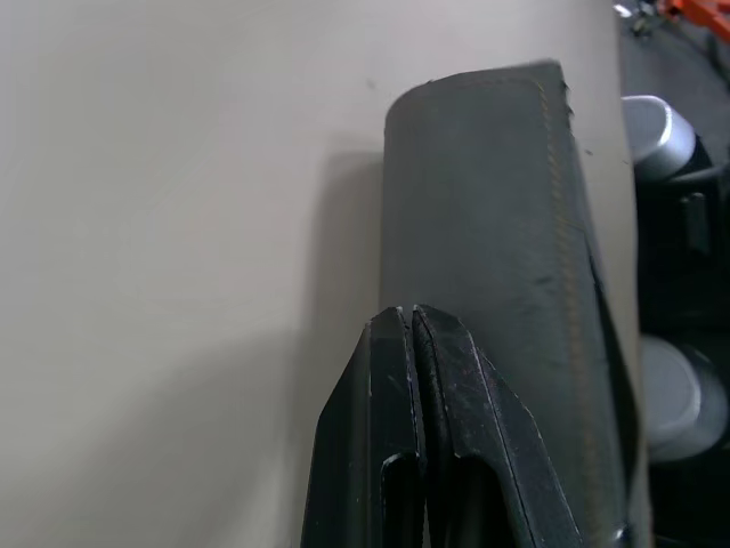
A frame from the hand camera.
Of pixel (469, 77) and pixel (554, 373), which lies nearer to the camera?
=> Pixel (554, 373) is closer to the camera.
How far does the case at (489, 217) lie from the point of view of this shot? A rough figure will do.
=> Around 0.11 meters.
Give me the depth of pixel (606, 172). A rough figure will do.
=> It's roughly 0.19 meters from the lens.
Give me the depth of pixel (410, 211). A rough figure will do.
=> Somewhere near 0.12 meters.
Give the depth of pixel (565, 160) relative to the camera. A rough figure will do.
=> It's roughly 0.11 meters from the lens.
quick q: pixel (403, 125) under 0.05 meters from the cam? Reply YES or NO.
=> NO
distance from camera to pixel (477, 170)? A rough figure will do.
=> Maybe 0.11 meters.
